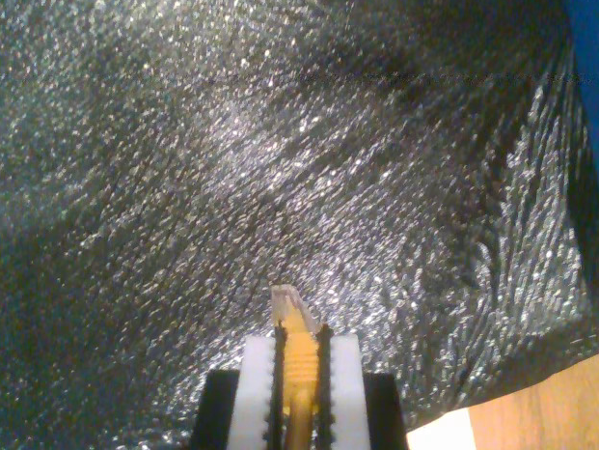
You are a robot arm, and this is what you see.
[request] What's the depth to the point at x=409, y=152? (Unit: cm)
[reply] Maybe 32.6 cm.
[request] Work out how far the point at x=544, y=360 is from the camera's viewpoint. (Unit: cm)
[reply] Close to 35.4 cm.
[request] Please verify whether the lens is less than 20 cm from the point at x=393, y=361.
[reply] no
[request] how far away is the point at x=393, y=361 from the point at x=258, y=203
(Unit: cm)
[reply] Close to 12.0 cm.
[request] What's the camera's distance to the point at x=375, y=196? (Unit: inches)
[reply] Depth: 12.8 in.
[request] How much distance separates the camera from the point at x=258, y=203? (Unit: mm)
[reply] Around 317 mm.
